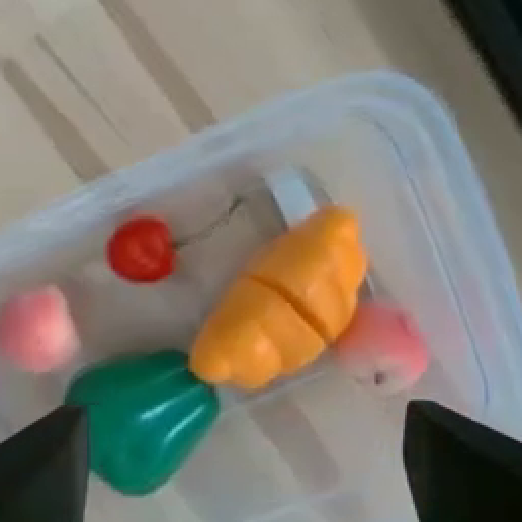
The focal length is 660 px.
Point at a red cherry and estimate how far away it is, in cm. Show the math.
Pixel: (138, 249)
Endpoints: (106, 248), (175, 248)
Size in pixels = 175 - 106 = 69 px
Physical size ~ 2.4 cm
Depth = focal length * physical size / size in pixels = 660 * 2.4 / 69 = 23.0 cm
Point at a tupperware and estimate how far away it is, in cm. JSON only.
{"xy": [272, 482], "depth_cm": 27.2}
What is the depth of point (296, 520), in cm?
27.6
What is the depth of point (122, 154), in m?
0.243
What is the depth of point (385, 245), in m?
0.245
